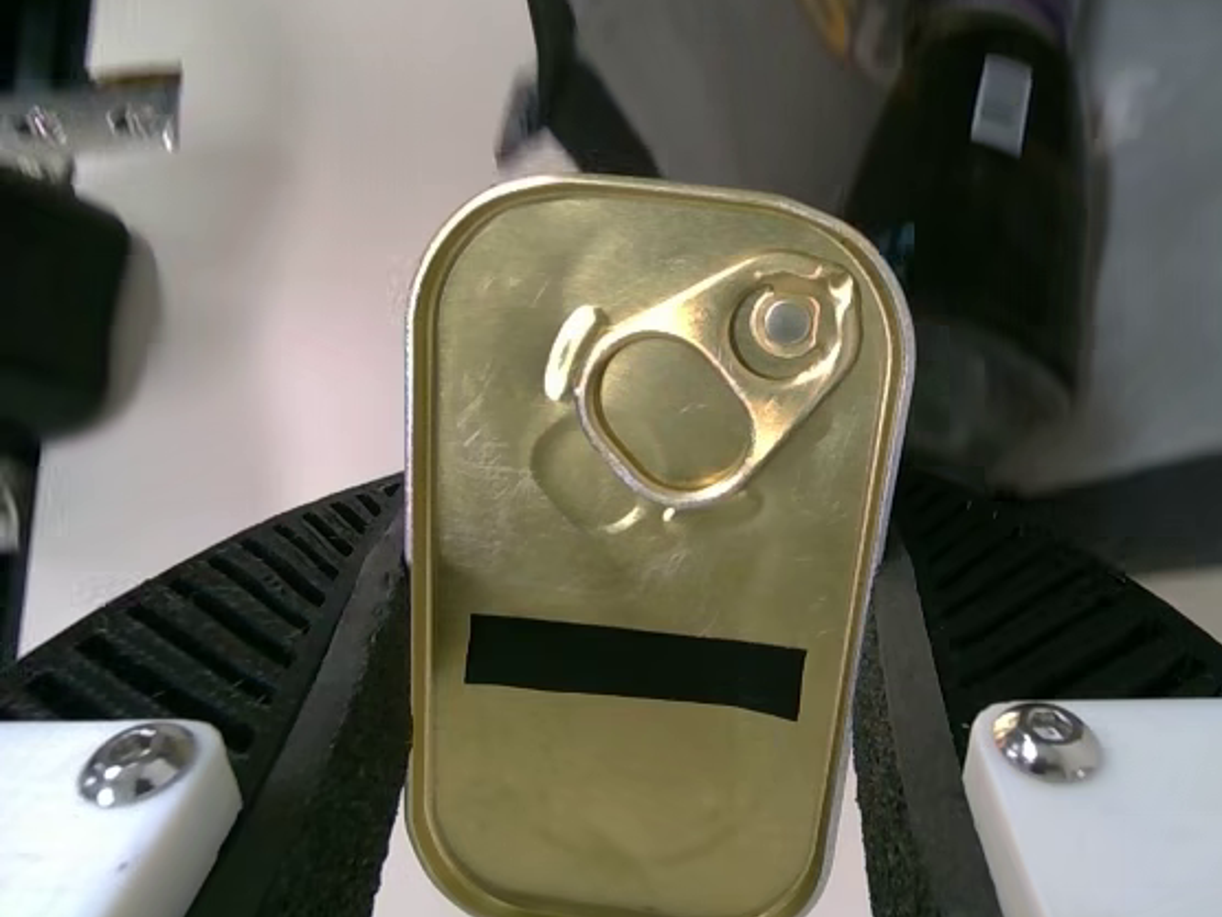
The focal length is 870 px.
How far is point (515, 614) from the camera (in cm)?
9.8
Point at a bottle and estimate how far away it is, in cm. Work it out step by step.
Pixel: (970, 194)
Edge pixels: (856, 184), (1087, 188)
Size in pixels = √((1087 - 856)² + (188 - 184)²) = 231 px
Physical size ≈ 6.5 cm
Depth = focal length × physical size / size in pixels = 870 × 6.5 / 231 = 24.5 cm
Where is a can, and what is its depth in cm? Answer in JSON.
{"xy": [662, 374], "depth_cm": 9.3}
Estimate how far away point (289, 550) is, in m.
0.095
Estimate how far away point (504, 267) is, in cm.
9.2
